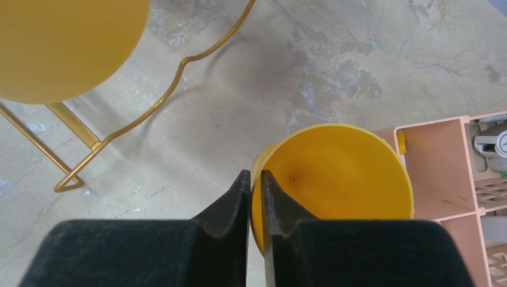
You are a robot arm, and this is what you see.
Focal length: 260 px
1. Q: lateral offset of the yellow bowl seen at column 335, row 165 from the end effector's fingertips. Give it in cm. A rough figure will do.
right by 5
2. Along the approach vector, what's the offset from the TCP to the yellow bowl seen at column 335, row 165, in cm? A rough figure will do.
2
